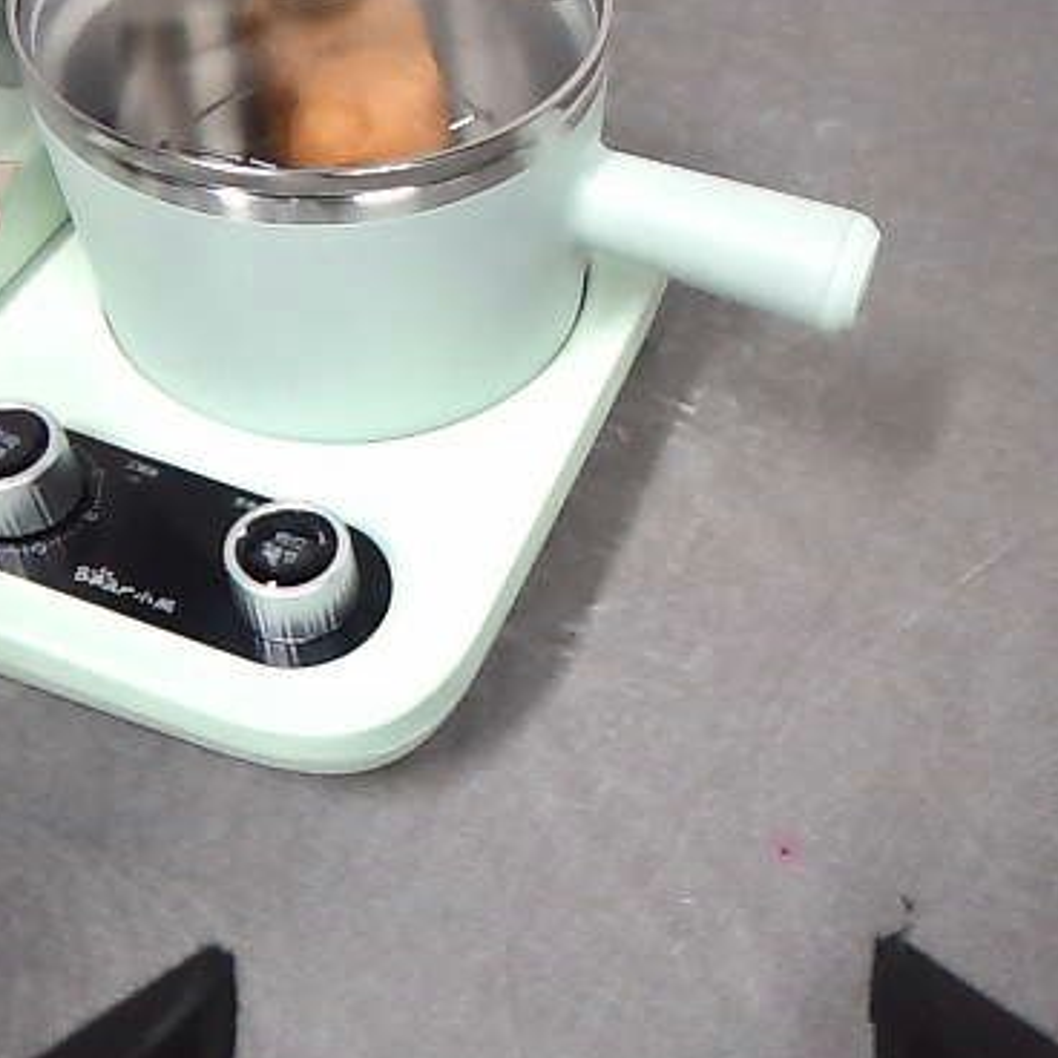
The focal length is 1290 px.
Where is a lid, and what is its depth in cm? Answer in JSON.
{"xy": [188, 90], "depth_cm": 38.6}
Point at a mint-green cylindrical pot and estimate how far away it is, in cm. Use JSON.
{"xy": [372, 303], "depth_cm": 33.7}
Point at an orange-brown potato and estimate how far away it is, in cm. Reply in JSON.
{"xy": [346, 67], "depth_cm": 34.5}
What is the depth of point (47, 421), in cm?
35.1
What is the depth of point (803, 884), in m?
0.370
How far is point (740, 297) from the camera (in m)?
0.358
